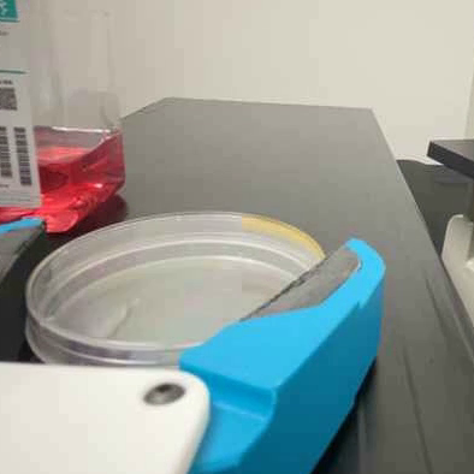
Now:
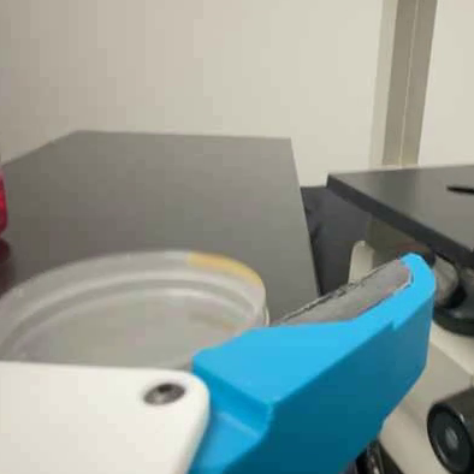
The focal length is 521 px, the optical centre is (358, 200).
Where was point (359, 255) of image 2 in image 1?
[456, 228]
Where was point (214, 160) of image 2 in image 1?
[302, 128]
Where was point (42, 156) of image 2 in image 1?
[139, 121]
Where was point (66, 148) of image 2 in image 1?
[160, 114]
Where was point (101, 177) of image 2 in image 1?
[198, 141]
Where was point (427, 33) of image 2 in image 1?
out of view
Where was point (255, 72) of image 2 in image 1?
[329, 44]
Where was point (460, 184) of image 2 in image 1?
out of view
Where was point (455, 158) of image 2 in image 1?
out of view
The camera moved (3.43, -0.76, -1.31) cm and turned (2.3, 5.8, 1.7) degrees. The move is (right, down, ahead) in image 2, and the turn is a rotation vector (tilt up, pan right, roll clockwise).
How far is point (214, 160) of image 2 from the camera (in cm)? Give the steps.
In image 1: (302, 128)
Lens distortion: small
Without the rotation = (302, 128) rotated by (-2.3, -5.8, -1.7) degrees = (246, 151)
Disparity in x = 246 - 214 = 32 px
Pixels from centre = 246 - 358 = -112 px
Depth = (focal length * move right - pixels from centre * move ahead) / disparity = (521 * 3.43 - (-112) * (-1.31)) / 32 = (1787.03 - 146.72) / 32 = 1640.31 / 32 = 51.3 cm
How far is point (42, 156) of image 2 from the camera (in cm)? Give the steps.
In image 1: (139, 121)
Lens distortion: too large to triangulate
Estimated depth: about 48.3 cm
